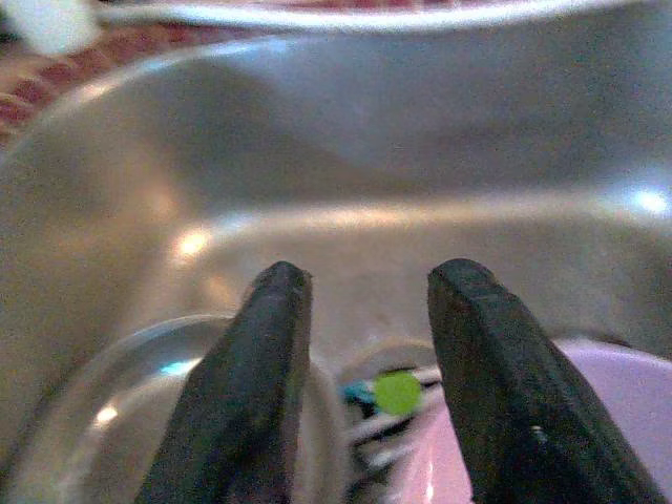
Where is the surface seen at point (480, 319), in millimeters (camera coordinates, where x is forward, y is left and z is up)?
(71, -25, -13)

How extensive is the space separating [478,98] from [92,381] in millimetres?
267

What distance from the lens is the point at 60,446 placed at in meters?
0.211

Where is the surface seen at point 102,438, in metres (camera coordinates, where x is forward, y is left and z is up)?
(0.223, 0.124, -0.103)

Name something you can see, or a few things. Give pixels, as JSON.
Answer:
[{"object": "purple plate", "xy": [628, 404]}]

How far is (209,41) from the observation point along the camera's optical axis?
236 mm

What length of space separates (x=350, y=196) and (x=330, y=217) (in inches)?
0.85

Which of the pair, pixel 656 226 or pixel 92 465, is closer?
pixel 92 465

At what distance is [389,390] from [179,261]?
0.167 meters

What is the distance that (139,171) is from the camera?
0.853ft

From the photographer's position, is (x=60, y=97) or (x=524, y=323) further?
(x=60, y=97)

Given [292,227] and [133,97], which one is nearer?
[133,97]

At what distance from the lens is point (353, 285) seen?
28.4 cm

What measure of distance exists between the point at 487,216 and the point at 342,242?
4.01 inches

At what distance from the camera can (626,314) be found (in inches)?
9.54

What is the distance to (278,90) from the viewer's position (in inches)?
9.64

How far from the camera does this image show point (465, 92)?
0.232 metres

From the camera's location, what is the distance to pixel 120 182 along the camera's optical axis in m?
0.254
